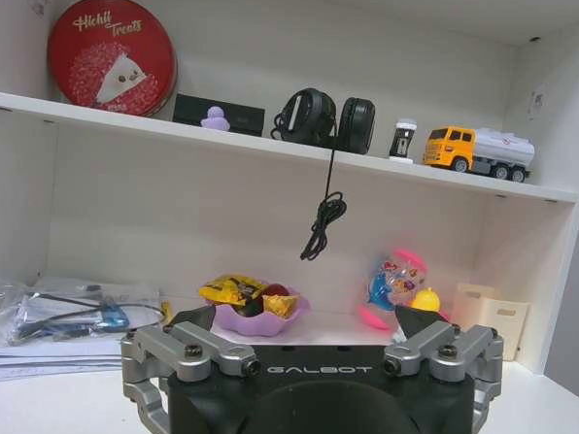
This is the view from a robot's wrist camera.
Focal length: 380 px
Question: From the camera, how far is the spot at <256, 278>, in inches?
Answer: The depth is 33.6 in.

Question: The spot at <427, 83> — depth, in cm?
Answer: About 85.8 cm from the camera.

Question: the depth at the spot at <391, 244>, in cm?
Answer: 89.0 cm.

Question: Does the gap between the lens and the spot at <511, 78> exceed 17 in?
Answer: yes

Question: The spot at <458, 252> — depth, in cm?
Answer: About 91.8 cm from the camera.

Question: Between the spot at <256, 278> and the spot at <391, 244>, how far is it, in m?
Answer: roughly 0.321 m

